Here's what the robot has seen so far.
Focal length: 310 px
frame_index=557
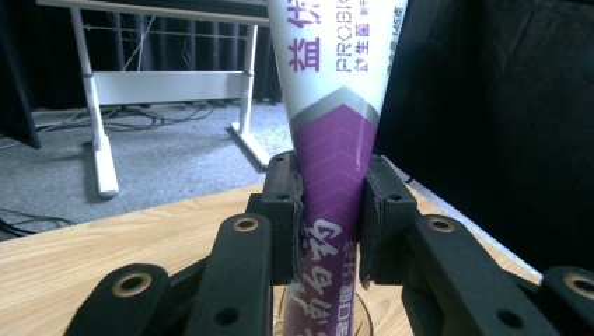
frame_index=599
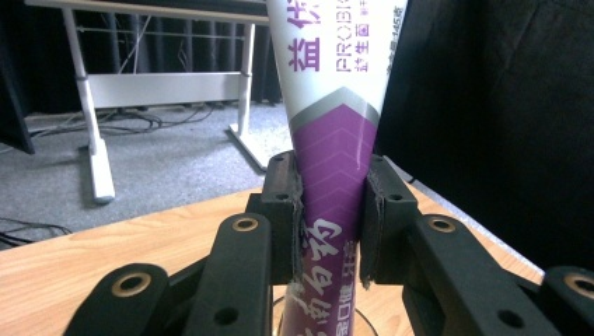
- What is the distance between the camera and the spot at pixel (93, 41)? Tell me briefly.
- Estimated at 1.5 m.
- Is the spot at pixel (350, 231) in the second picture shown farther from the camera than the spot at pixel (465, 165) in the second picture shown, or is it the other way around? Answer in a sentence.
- That's the spot at pixel (465, 165) in the second picture shown.
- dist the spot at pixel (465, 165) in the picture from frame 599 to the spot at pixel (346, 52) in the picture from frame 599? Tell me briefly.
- ~1.3 m
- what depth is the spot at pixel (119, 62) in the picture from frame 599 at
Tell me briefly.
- About 1.6 m.
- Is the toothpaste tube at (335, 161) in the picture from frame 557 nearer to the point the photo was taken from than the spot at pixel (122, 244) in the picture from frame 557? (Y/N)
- Y.
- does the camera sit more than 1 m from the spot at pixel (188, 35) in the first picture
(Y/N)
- Y.
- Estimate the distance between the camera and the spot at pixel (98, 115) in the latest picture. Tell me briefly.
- 1.7 m, roughly.
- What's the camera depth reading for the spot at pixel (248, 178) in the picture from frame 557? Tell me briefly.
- The depth is 1.5 m.
